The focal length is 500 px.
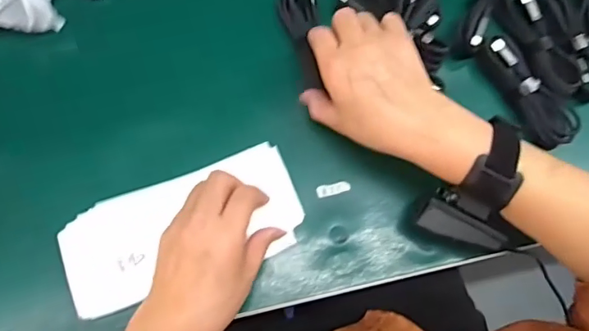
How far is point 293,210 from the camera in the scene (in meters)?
0.429

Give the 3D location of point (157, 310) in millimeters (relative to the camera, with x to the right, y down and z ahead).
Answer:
(-95, 101, 350)

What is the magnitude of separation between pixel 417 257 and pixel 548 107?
0.177m

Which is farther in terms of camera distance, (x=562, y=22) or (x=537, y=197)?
(x=562, y=22)

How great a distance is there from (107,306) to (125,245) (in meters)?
0.049

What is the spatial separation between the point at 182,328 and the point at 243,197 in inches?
3.94

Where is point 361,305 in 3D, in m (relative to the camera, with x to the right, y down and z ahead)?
(0.074, 0.154, 0.555)

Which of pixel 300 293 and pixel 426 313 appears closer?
pixel 300 293

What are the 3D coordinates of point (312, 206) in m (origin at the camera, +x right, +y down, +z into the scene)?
(0.015, 0.036, 0.433)

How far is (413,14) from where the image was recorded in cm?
44.5

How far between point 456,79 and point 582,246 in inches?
7.96

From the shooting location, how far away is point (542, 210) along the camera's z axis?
0.367m

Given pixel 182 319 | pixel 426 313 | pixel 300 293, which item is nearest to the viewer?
pixel 182 319

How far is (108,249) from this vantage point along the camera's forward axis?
410mm

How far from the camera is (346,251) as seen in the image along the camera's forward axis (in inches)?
16.89

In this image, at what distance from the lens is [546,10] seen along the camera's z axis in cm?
45.6

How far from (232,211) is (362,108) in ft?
0.412

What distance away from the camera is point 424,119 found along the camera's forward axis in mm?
374

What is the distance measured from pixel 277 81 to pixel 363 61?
0.875 feet

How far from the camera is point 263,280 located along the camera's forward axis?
0.415 meters

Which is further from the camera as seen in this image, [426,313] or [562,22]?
[426,313]

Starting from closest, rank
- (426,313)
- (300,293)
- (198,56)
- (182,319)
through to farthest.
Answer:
1. (182,319)
2. (300,293)
3. (426,313)
4. (198,56)

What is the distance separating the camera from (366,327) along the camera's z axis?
0.448m
